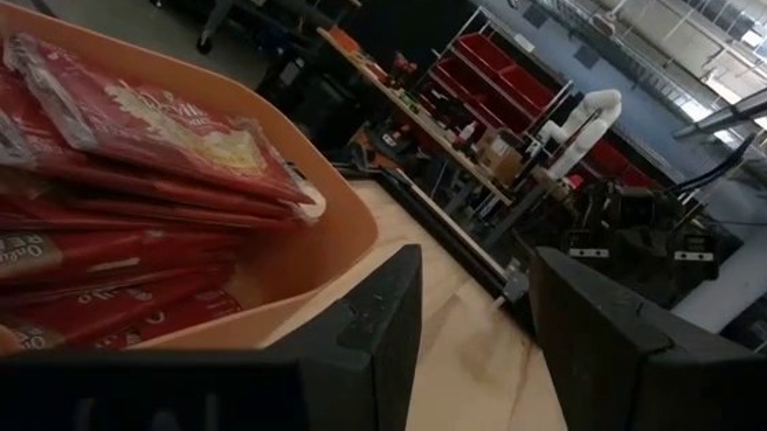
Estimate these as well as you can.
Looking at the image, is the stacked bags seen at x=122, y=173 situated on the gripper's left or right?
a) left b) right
a)
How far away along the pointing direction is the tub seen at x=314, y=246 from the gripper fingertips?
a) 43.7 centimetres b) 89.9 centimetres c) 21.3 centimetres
c)
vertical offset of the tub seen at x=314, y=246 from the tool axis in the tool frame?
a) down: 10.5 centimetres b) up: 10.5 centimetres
a)
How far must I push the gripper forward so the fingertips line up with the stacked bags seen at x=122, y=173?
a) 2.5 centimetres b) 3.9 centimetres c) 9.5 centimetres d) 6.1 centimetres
c)
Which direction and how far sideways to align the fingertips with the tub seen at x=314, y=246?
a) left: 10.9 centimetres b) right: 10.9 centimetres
a)
